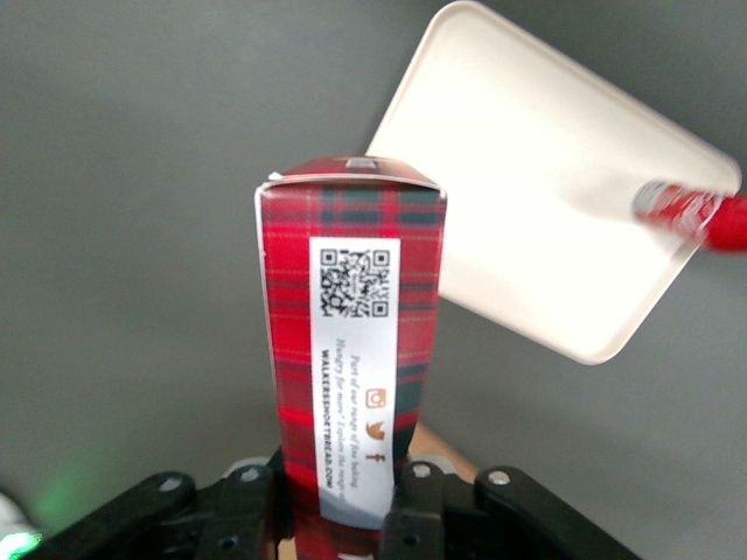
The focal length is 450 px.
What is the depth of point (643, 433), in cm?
60.4
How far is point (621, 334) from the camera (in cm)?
54.9
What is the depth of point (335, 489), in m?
0.117
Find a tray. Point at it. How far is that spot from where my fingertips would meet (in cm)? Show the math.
Where the fingertips would meet: pixel (343, 431), depth ~ 16.3 cm
Tray: pixel (540, 152), depth ~ 46.8 cm
Ahead = object depth - fingertip depth = 46.8 - 16.3 = 30.5 cm
Right of the fingertips ~ 18.2 cm
Down from the fingertips ~ -19.1 cm
Total distance = sqrt(ahead**2 + right**2 + down**2) = sqrt(30.5**2 + 18.2**2 + (-19.1)**2) = 40.3 cm
